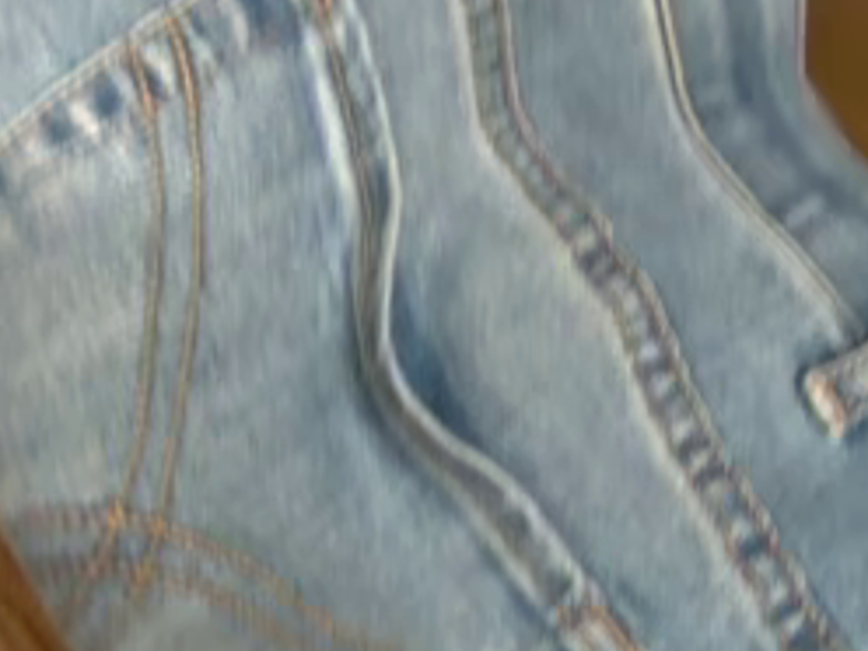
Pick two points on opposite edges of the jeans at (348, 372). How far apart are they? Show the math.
True size ≈ 17.3 cm
Edge pixels: (24, 562), (814, 102)
Apparent size = √((814 - 24)² + (562 - 102)²) = 914 px
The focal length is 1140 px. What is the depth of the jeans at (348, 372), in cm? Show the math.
Depth = focal length × true size / apparent size = 1140 × 17.3 / 914 = 21.6 cm
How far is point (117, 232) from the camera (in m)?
0.188
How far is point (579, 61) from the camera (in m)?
0.210
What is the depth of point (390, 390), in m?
0.194
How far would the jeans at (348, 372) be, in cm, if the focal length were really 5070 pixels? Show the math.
Depth = focal length × true size / apparent size = 5070 × 17.3 / 914 = 96.0 cm
